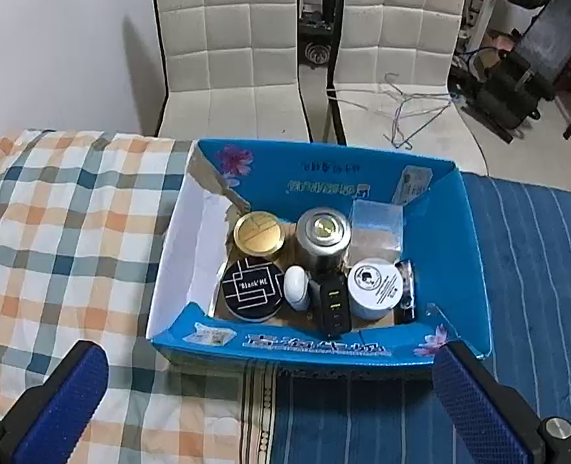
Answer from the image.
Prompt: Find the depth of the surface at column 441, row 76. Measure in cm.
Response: 114.6

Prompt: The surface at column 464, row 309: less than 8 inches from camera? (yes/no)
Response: No.

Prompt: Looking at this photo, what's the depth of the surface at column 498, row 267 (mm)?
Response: 517

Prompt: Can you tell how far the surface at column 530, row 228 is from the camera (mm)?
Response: 553

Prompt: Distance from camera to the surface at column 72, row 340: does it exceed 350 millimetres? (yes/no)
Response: Yes.

